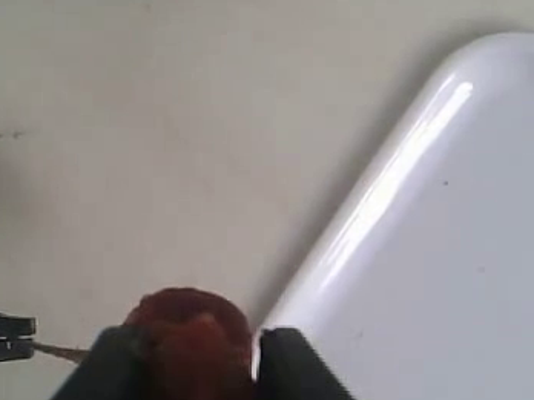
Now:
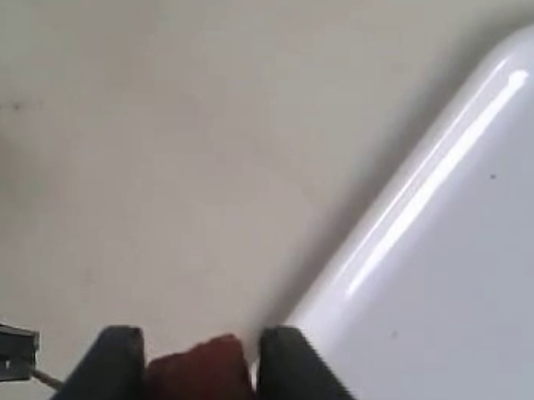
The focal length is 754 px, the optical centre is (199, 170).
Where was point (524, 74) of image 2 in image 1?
[469, 86]
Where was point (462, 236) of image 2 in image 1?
[420, 238]
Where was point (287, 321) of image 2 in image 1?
[269, 322]
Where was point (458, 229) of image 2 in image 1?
[415, 231]
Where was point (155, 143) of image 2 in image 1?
[143, 162]
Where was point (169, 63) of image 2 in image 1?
[155, 87]
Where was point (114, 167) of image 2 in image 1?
[105, 187]
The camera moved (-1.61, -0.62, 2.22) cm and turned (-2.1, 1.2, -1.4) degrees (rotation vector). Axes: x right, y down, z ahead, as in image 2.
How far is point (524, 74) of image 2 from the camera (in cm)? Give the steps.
In image 1: (469, 86)
Lens distortion: small
With the camera's turn undone = (469, 86) rotated by (2.1, -1.2, 1.4) degrees = (455, 65)
Parallax in x = 455 - 524 = -69 px
Pixels from centre = 455 - 199 = 256 px
Depth = (focal length * move right - pixels from centre * move ahead) / parallax = (754 * (-1.61) - 256 * 2.22) / (-69) = (-1213.94 - 568.32) / (-69) = -1782.26 / (-69) = 25.8 cm
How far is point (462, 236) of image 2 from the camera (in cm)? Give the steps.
In image 1: (420, 238)
Lens distortion: small
With the camera's turn undone = (420, 238) rotated by (2.1, -1.2, 1.4) degrees = (401, 215)
Parallax in x = 401 - 462 = -61 px
Pixels from centre = 401 - 199 = 202 px
Depth = (focal length * move right - pixels from centre * move ahead) / parallax = (754 * (-1.61) - 202 * 2.22) / (-61) = (-1213.94 - 448.44) / (-61) = -1662.38 / (-61) = 27.3 cm
